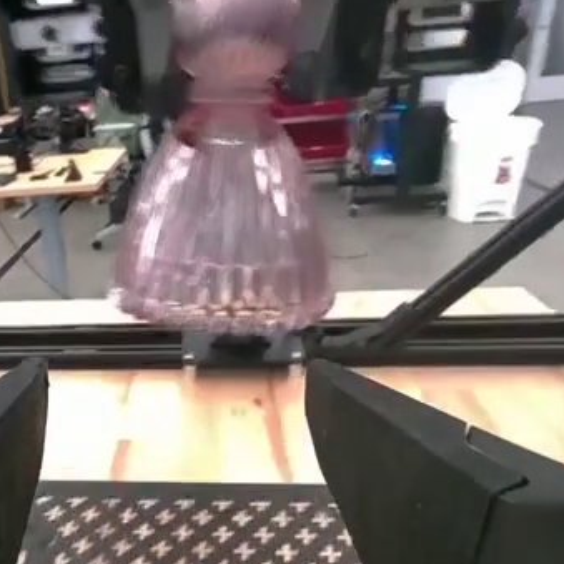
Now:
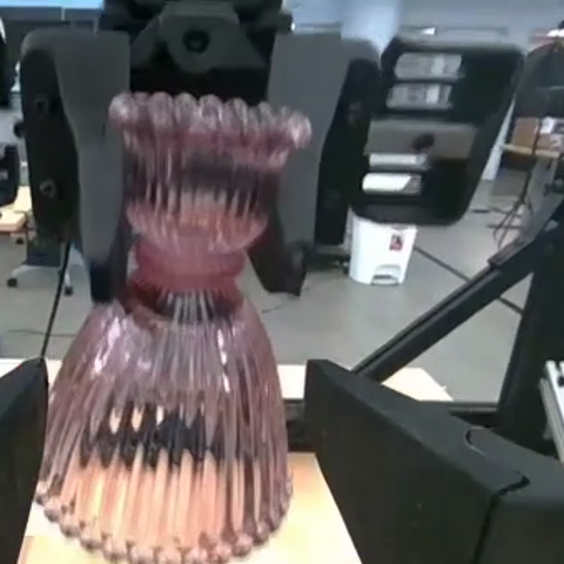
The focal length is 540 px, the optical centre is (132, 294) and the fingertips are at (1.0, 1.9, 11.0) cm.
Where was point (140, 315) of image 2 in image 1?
[193, 142]
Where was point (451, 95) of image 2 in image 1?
out of view
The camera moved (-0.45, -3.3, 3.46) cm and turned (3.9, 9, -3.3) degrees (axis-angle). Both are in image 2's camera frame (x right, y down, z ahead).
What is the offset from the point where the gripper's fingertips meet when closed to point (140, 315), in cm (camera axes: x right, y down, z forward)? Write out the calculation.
Match in image 1: (193, 142)
Lens distortion: small
With the camera's turn undone = (193, 142) rotated by (-3.9, -9, 3.3) degrees = (115, 183)
Parallax in y = 183 - 315 = -132 px
Pixels from centre = 183 - 294 = -111 px
Depth = (focal length * move down - pixels from centre * move ahead) / parallax = (540 * (-3.3) - (-111) * 3.46) / (-132) = (-1782 - (-384.06)) / (-132) = -1397.94 / (-132) = 10.6 cm
Right of the camera = (x - centre x) * depth / focal length = (140 - 132) * 10.6 / 540 = 0.2 cm
Down from the camera = (y - centre y) * depth / focal length = (315 - 294) * 10.6 / 540 = 0.4 cm
From the fingertips = (right, down, depth) - fingertips = (0.2, 0.4, 10.6) - (1.0, 1.9, 11.0) = (-0.8, -1.5, -0.4) cm
Between the fingers? maybe
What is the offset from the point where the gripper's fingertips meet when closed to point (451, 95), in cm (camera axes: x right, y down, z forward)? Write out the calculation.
Match in image 1: out of view, so can't triangulate
Depth by eye ~ 16.2 cm
Right of the camera = (x - centre x) * depth / focal length = (451 - 132) * 16.2 / 540 = 9.6 cm
Down from the camera = (y - centre y) * depth / focal length = (95 - 294) * 16.2 / 540 = -6.0 cm
From the fingertips = (right, down, depth) - fingertips = (9.6, -6.0, 16.2) - (1.0, 1.9, 11.0) = (8.6, -7.9, 5.2) cm
Between the fingers? no
